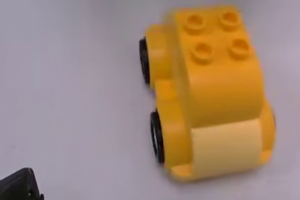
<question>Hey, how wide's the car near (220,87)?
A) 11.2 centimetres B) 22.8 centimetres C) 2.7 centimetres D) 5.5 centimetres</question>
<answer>D</answer>
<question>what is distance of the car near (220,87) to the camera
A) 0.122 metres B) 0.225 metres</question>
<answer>A</answer>
